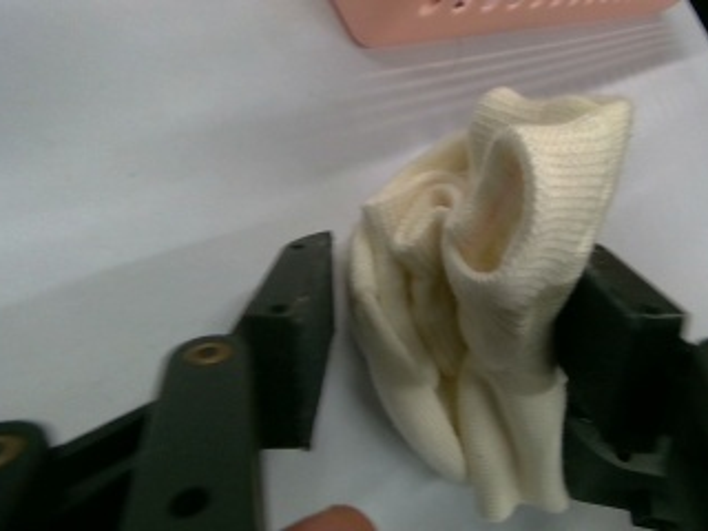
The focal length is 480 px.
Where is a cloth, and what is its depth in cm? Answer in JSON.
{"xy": [474, 237], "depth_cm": 8.4}
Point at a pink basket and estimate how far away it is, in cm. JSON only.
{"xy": [386, 23], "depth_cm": 13.2}
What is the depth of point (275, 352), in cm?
6.9
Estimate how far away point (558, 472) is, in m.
0.092
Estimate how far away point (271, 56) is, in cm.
12.3
